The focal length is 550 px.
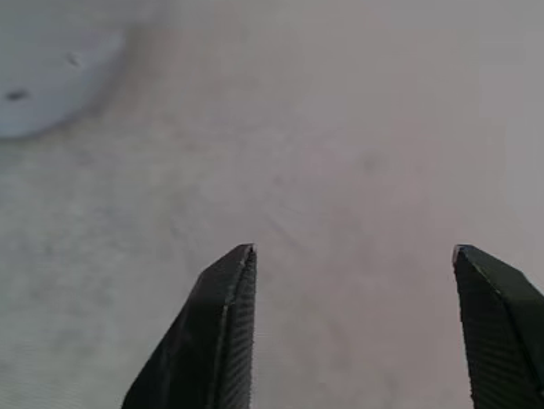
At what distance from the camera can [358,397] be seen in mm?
158

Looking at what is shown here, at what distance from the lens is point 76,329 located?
165 mm

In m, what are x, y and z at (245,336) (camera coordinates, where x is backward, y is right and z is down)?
(-0.088, -0.004, 0.021)

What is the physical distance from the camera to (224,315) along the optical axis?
3.09 inches

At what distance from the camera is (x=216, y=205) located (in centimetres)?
18.6

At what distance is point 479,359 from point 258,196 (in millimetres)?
113

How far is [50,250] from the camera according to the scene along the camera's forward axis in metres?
0.17

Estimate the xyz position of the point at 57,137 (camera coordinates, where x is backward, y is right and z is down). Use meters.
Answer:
(-0.183, -0.071, -0.023)

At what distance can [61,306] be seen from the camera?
0.544 ft

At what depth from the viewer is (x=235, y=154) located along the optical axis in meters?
0.20

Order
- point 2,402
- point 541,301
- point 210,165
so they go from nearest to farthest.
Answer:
point 541,301, point 2,402, point 210,165

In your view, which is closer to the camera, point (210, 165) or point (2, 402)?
point (2, 402)

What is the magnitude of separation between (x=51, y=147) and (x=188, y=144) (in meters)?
0.04

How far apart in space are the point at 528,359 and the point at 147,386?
49mm

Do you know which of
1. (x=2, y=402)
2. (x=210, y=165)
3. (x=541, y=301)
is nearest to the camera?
(x=541, y=301)

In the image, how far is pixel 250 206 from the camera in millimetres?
188

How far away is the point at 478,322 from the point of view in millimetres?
88

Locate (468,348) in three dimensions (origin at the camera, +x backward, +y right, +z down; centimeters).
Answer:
(-9.4, 3.4, 2.5)

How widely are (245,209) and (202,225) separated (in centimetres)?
1.6

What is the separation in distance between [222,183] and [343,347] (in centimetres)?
6.8

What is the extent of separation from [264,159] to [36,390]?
0.331 feet
